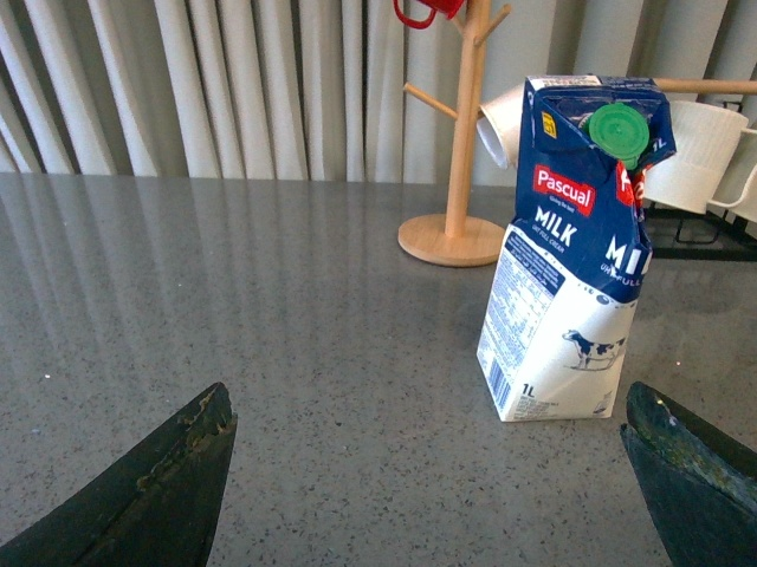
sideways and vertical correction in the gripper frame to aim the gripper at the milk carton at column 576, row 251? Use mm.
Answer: Aligning the claw with the milk carton at column 576, row 251 in gripper coordinates takes 97mm right and 38mm down.
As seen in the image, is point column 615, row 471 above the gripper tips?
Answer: No.
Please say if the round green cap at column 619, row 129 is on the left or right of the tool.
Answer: For the round green cap at column 619, row 129, it's right.
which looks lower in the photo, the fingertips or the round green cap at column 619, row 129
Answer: The fingertips are lower in the photo.
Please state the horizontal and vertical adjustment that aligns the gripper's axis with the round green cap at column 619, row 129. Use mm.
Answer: It's 109mm right and 23mm up in the gripper's frame.
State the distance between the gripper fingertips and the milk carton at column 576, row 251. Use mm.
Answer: approx 183mm
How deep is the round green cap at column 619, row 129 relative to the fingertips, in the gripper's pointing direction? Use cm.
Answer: About 16.1cm along the axis.
